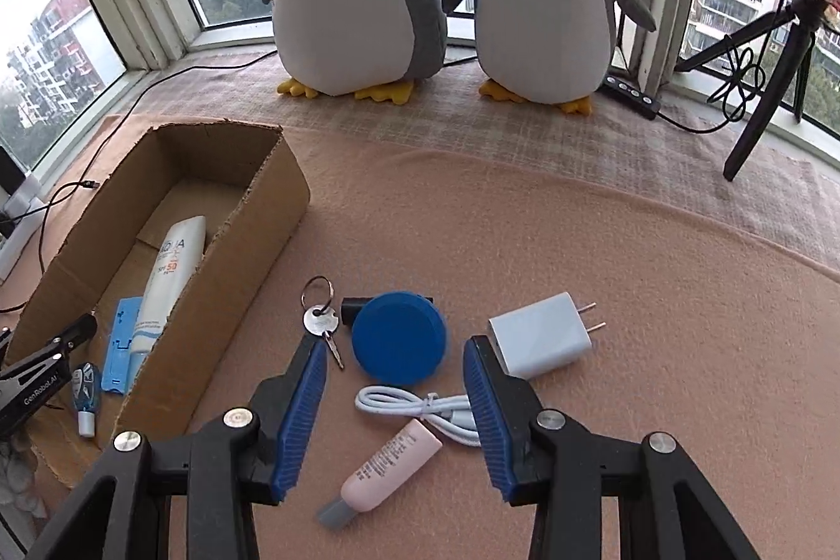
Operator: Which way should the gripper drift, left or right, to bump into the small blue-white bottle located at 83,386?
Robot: left
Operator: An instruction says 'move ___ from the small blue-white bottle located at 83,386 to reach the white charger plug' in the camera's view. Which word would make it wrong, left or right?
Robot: left
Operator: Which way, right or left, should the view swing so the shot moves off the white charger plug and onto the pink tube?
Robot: left
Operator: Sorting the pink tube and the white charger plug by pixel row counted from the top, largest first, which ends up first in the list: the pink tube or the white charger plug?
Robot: the pink tube
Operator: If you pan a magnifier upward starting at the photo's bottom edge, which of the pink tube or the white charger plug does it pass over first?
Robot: the pink tube
